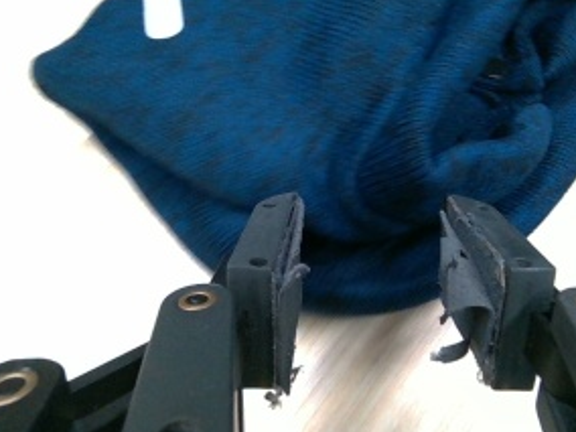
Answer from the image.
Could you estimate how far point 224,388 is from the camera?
54 millimeters
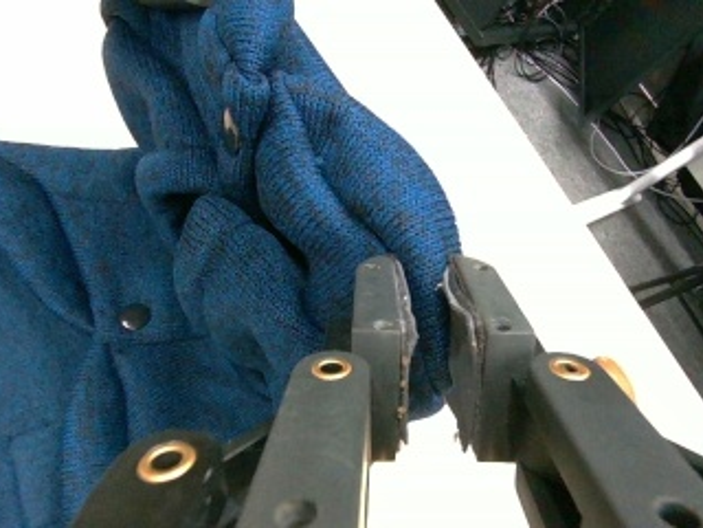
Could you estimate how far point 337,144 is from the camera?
103 millimeters
